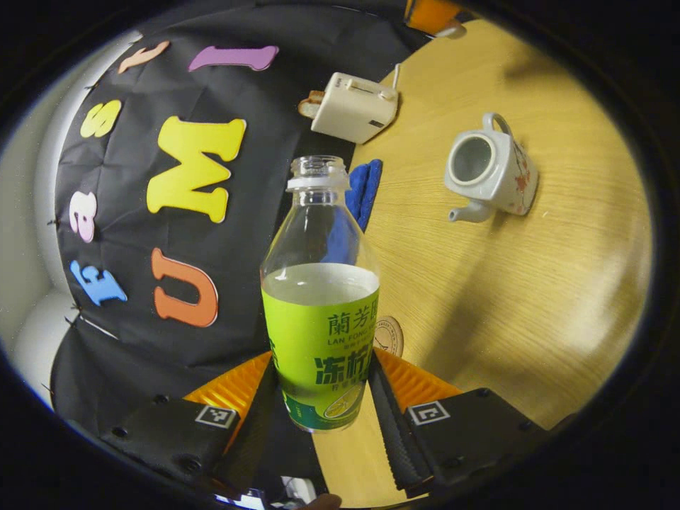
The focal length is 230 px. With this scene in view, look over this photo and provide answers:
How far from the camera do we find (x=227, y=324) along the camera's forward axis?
0.65m

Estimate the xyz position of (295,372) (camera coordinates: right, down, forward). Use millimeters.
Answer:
(-20, 63, 93)

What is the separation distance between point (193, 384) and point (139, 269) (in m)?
0.54

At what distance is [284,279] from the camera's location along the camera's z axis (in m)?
0.09

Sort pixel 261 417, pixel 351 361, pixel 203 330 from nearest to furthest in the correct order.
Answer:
pixel 261 417 < pixel 351 361 < pixel 203 330

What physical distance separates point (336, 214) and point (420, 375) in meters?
0.10

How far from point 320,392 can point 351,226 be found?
0.305 ft

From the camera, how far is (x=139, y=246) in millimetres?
523

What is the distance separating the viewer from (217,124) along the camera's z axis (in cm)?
46.0

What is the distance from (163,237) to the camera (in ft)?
1.75

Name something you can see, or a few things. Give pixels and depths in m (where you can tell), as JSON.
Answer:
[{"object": "pale wood-grain table", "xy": [540, 298]}, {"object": "water bottle", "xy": [320, 311]}, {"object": "round coaster", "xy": [390, 333], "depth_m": 0.271}, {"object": "squarish white ceramic teapot", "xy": [489, 173]}]

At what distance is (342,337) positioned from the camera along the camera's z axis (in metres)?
0.09

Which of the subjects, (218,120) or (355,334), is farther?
(218,120)

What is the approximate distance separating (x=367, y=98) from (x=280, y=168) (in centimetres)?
31.3

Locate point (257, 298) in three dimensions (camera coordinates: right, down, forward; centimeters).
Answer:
(-25.2, 15.2, 64.9)

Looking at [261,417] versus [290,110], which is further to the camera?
[290,110]

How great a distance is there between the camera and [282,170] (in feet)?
1.80

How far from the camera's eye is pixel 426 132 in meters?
0.29
